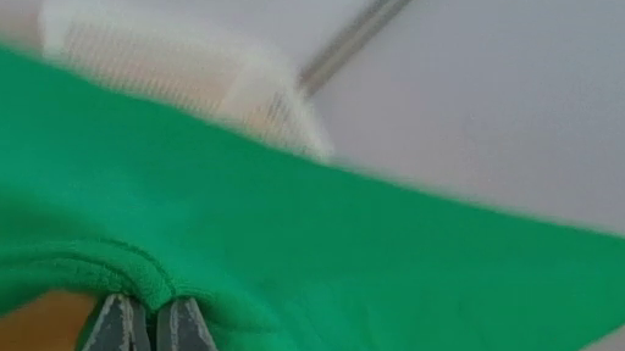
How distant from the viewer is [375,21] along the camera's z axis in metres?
1.043

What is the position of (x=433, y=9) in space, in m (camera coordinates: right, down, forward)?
(0.140, -0.201, 1.014)

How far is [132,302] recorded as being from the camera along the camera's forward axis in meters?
0.130

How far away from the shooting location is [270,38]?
0.995 metres

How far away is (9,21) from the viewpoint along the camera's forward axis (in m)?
0.753

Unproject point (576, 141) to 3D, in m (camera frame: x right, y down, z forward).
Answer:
(0.267, -0.034, 0.892)

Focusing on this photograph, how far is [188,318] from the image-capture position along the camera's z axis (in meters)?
0.121

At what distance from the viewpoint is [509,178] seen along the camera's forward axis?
3.079ft

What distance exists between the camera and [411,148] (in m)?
1.024

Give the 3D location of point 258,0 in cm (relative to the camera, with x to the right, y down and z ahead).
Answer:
(-6.5, -19.9, 91.2)

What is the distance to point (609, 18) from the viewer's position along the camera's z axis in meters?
0.876

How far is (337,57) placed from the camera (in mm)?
1079

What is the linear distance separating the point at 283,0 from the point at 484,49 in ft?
0.774
